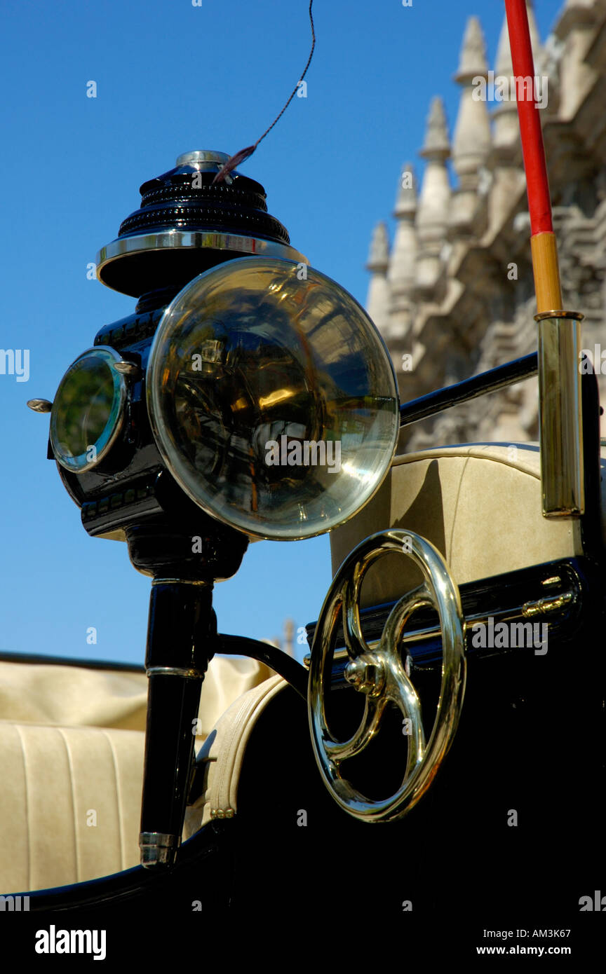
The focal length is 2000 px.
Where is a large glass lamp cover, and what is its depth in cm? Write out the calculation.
Position in the image: (272, 397)
Edges: (223, 263), (320, 532)
Size in the image = √((320 - 223)² + (532 - 263)²) = 286 px
Physical size ≈ 21.2 cm
Depth = focal length · physical size / size in the image = 2000 · 21.2 / 286 = 148.3 cm
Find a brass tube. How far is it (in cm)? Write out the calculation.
Position in the image: (560, 414)
Edges: (556, 311), (562, 516)
Size in the image = √((562 - 556)² + (516 - 311)²) = 205 px
Physical size ≈ 14.4 cm
Depth = focal length · physical size / size in the image = 2000 · 14.4 / 205 = 140.5 cm
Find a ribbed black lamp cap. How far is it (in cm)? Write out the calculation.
Position in the image: (190, 226)
Edges: (97, 269), (264, 197)
Size in the image = √((264 - 97)² + (269 - 197)²) = 182 px
Physical size ≈ 14.7 cm
Depth = focal length · physical size / size in the image = 2000 · 14.7 / 182 = 161.5 cm
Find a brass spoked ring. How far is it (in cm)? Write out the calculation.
Position in the image: (387, 673)
Edges: (372, 819), (398, 530)
Size in the image = √((398 - 372)² + (819 - 530)²) = 290 px
Physical size ≈ 20.4 cm
Depth = focal length · physical size / size in the image = 2000 · 20.4 / 290 = 140.7 cm
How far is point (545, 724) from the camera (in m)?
1.550
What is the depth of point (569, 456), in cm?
139.8
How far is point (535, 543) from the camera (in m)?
1.494
